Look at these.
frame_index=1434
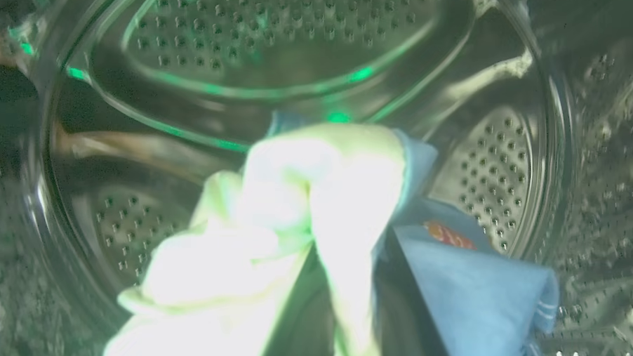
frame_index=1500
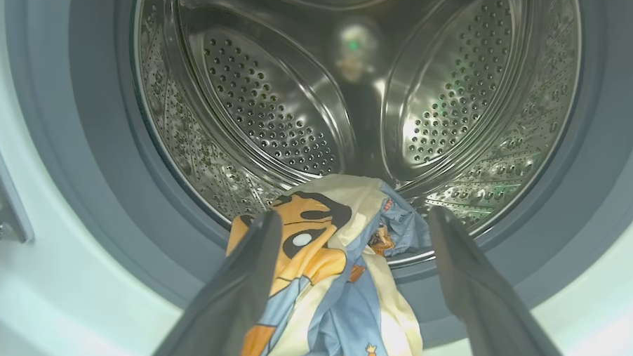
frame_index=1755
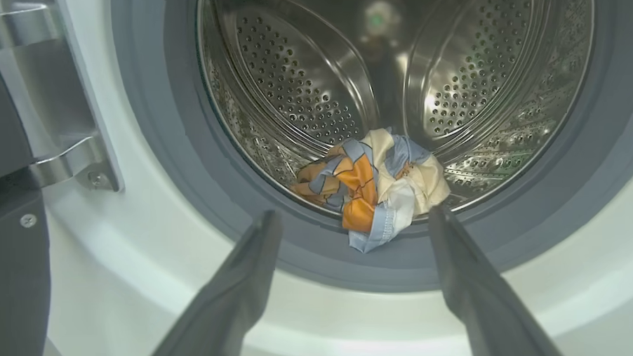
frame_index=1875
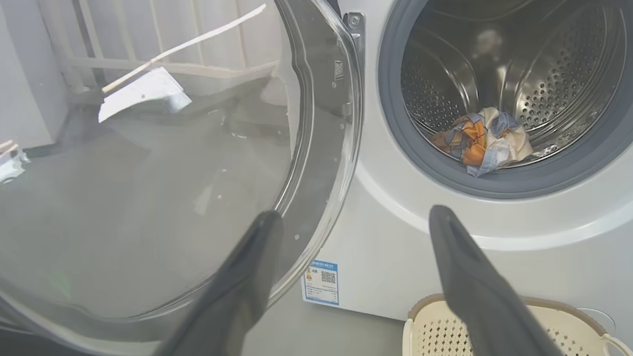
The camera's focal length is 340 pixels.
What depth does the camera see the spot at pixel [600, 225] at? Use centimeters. About 41.4 centimetres.
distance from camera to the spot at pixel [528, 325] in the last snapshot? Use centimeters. About 5.8 centimetres.
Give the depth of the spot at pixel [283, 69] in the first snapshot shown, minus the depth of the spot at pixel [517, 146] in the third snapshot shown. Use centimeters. -14.6 centimetres.
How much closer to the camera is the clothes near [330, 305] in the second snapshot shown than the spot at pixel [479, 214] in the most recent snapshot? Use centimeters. 25.3 centimetres.
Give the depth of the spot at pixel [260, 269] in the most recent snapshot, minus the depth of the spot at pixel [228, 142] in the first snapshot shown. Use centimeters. -24.7 centimetres.
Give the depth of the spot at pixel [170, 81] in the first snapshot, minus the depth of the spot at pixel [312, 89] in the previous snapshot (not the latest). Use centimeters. -25.0 centimetres.
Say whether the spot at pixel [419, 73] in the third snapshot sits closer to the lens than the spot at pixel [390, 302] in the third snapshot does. No.
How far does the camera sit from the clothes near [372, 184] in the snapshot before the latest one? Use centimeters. About 30.8 centimetres.
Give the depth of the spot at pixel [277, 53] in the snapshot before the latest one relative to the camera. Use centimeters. About 55.6 centimetres.
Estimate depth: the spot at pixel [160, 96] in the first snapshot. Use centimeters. About 32.8 centimetres.
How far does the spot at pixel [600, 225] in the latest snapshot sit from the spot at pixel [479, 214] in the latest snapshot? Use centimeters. About 16.0 centimetres.
